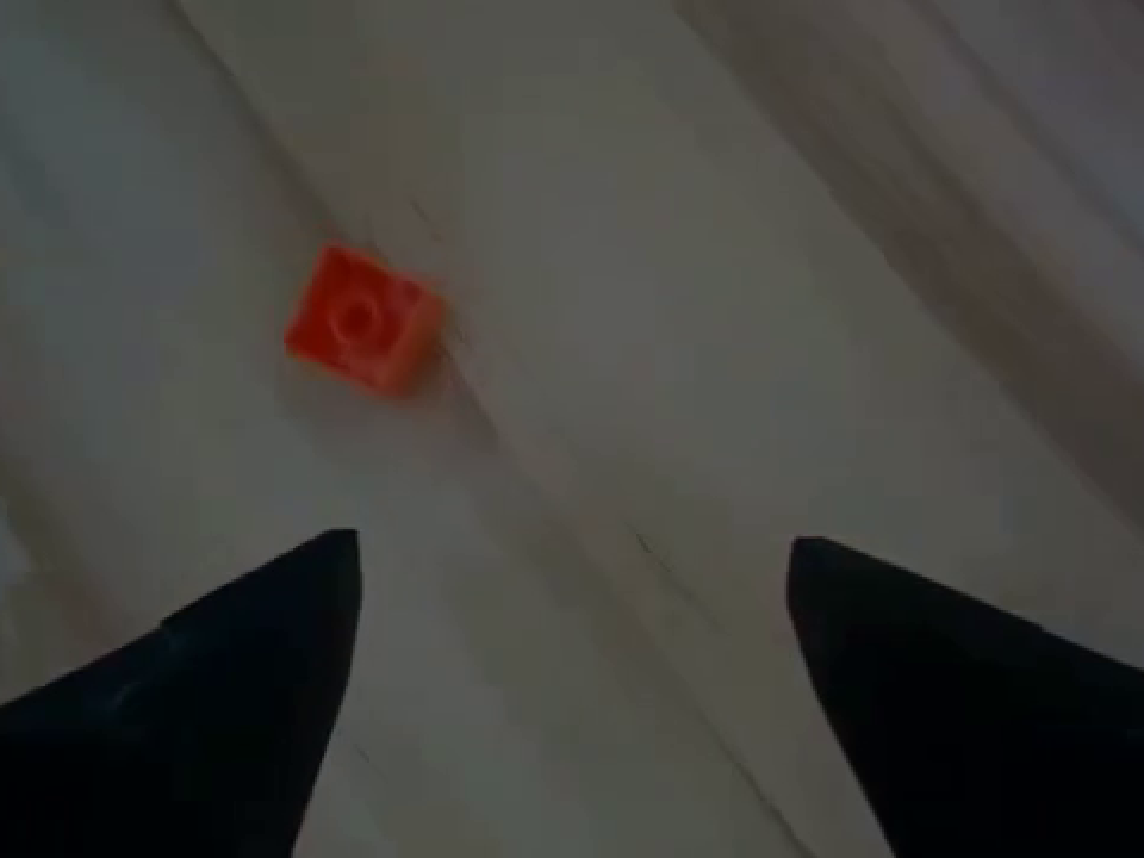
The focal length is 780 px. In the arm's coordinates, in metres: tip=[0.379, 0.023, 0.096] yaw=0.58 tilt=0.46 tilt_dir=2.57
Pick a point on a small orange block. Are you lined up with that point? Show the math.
Small orange block: pixel (363, 330)
Going straight down, the gripper lands at: (626, 525)
Gap right in the picture: about -0.066 m
Gap up in the picture: about 0.052 m
Picture right, in the arm's axes = (cos(yaw), sin(yaw)) = (cos(0.58), sin(0.58)) = (0.836, 0.548)
Picture up, in the arm's axes = (-sin(yaw), cos(yaw)) = (-0.548, 0.836)
Move = gap right * picture right + gap up * picture up = -0.066 * (0.836, 0.548) + 0.052 * (-0.548, 0.836) = (-0.084, 0.007) m
Target = tip + move = (0.379, 0.023) + (-0.084, 0.007) = (0.295, 0.030) m
Distance to move = sqrt((-0.084)^2 + 0.007^2) = 0.084 m
Lined up (within 0.02 m)? 0.084 >= 0.02, so no
